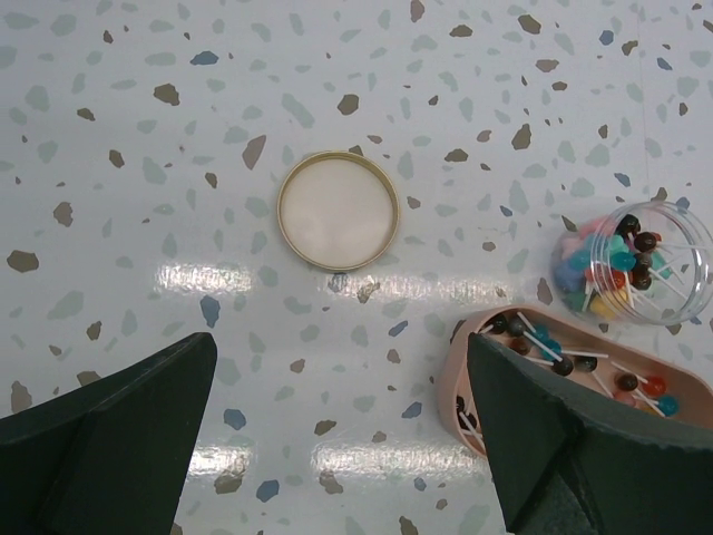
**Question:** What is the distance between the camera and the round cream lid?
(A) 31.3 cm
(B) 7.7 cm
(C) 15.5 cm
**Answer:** (A) 31.3 cm

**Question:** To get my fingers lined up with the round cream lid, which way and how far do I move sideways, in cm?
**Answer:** Left: 1.0 cm.

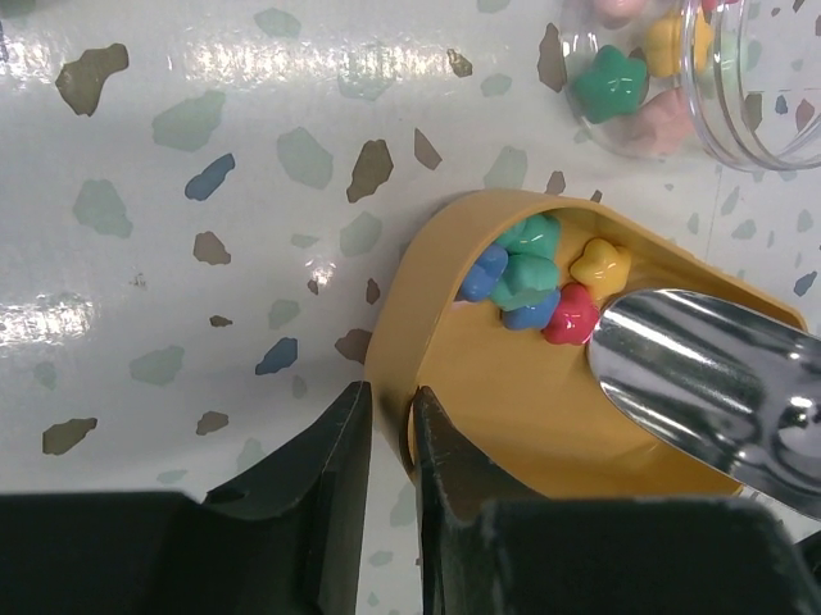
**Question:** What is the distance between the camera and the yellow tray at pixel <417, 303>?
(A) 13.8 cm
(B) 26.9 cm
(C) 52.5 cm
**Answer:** (A) 13.8 cm

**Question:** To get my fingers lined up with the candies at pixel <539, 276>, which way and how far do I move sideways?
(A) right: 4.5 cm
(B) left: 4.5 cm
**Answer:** (A) right: 4.5 cm

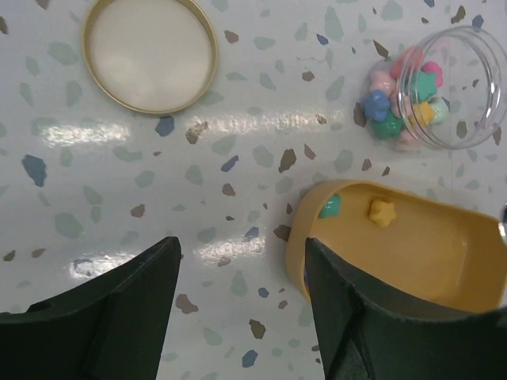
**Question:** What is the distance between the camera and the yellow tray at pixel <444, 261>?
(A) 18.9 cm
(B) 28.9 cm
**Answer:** (B) 28.9 cm

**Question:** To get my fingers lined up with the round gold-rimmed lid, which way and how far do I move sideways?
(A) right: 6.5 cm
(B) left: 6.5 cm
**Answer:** (B) left: 6.5 cm

